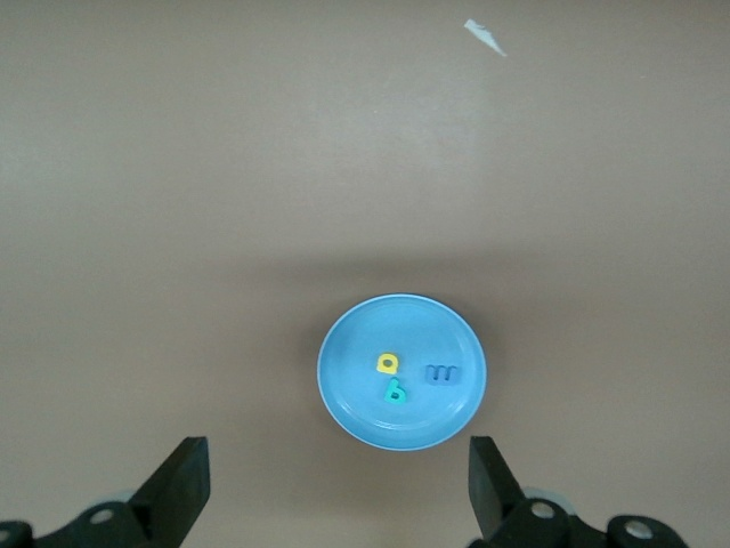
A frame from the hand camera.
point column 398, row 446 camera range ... 539mm
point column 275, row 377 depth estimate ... 555mm
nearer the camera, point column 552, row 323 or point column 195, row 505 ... point column 195, row 505
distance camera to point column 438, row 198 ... 500mm
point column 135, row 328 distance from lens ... 553mm
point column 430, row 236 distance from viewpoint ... 509mm
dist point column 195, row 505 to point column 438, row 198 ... 418mm
